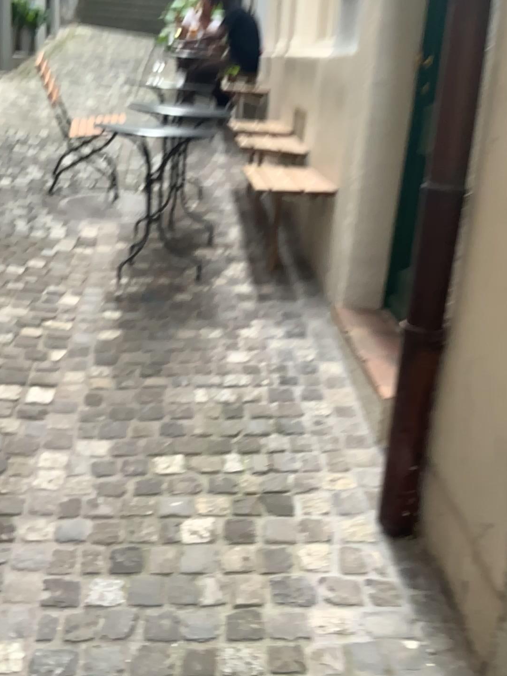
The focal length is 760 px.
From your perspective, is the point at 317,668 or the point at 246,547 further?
the point at 246,547

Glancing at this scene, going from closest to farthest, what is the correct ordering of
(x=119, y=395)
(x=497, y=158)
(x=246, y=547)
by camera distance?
(x=497, y=158)
(x=246, y=547)
(x=119, y=395)

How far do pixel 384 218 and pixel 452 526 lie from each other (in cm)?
169

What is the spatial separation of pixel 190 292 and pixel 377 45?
55.8 inches

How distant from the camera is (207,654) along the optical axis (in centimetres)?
179

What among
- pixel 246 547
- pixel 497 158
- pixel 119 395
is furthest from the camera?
pixel 119 395

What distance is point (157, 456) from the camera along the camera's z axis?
8.18 feet

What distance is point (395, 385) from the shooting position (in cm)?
212

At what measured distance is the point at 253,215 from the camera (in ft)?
15.6

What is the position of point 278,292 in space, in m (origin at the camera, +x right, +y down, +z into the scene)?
(0.12, -0.22, 3.76)

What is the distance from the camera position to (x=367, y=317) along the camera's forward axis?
10.8 ft

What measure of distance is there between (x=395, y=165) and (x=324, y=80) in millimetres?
1340

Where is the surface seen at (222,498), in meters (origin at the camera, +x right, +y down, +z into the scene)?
(-0.10, 0.49, 2.31)

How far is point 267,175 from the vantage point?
380 centimetres

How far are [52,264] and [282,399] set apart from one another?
174 cm

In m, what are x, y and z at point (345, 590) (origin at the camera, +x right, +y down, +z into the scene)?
(0.24, 0.66, 2.01)

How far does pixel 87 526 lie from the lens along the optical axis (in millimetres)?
2167

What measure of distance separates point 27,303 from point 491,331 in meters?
2.34

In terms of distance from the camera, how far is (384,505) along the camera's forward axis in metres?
2.21

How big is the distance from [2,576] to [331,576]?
87 centimetres

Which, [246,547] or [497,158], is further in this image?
[246,547]

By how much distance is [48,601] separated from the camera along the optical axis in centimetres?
191
